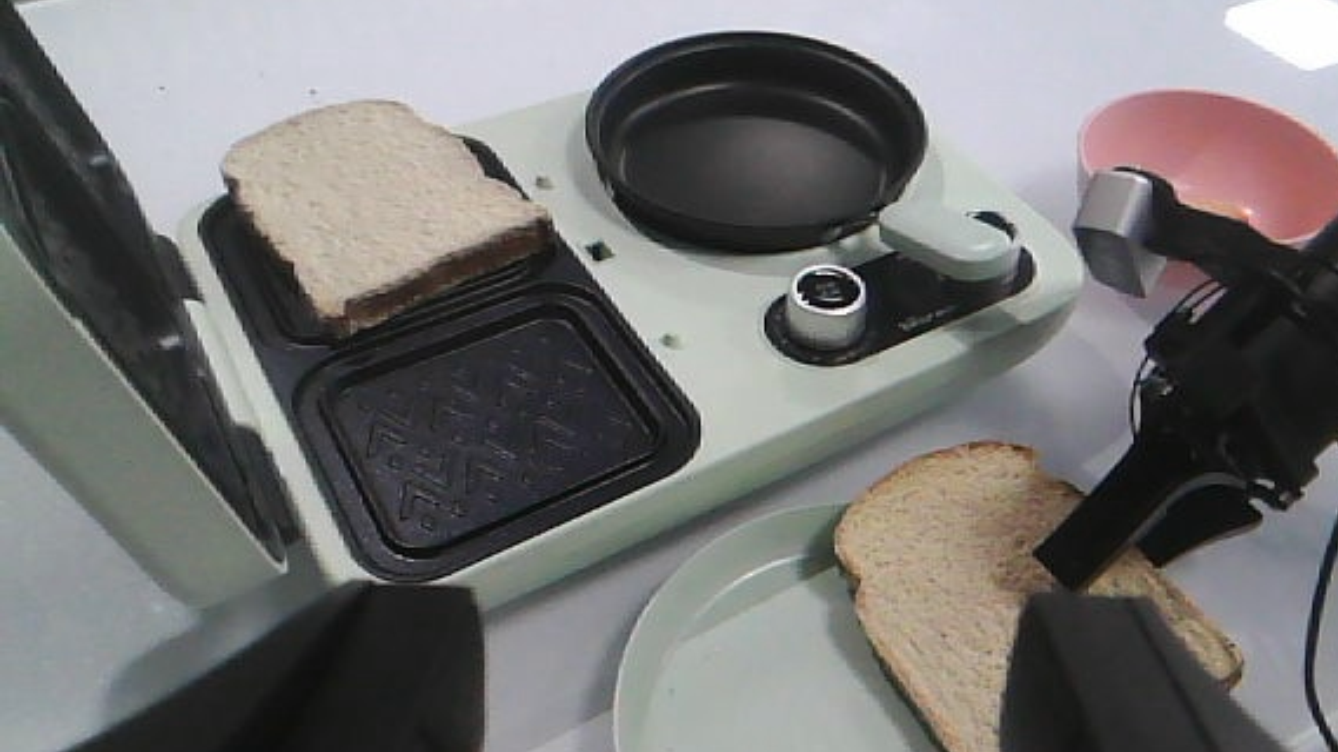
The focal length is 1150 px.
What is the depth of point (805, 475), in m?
0.51
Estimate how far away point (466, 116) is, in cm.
69.5
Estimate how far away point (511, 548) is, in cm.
40.7
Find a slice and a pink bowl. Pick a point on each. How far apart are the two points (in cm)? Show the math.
Slice: pixel (372, 203), depth: about 51.1 cm
Pink bowl: pixel (1235, 158), depth: about 62.9 cm
Difference across the image: about 43.2 cm
Depth difference = 62.9 - 51.1 = 11.8 cm
Total distance = sqrt(difference across the image^2 + depth difference^2) = sqrt(43.2^2 + 11.8^2) = 44.8 cm
